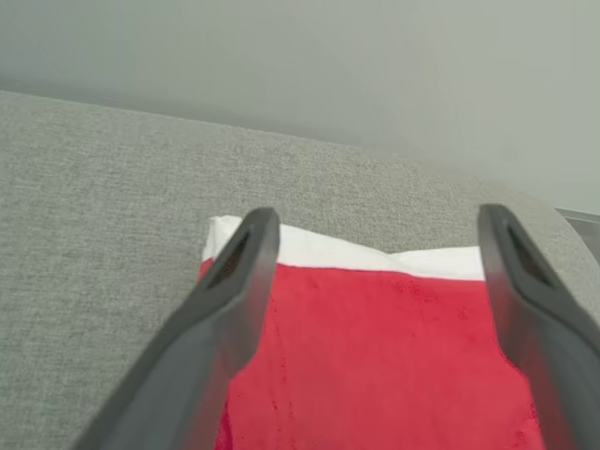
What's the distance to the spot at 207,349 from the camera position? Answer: 80 millimeters
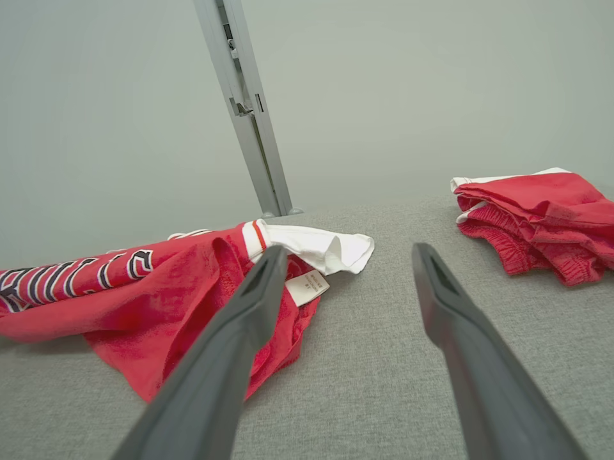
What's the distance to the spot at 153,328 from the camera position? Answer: 257 millimeters
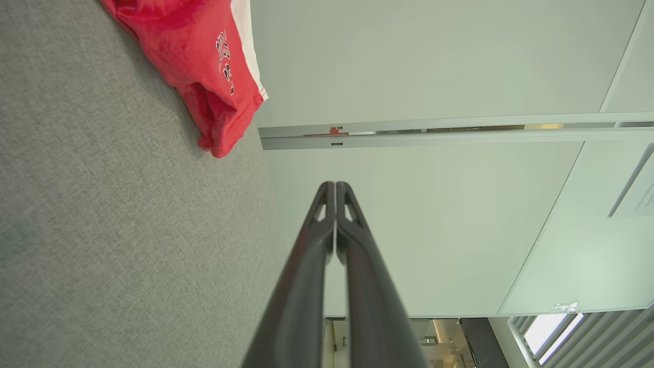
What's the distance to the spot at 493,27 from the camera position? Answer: 590 millimeters
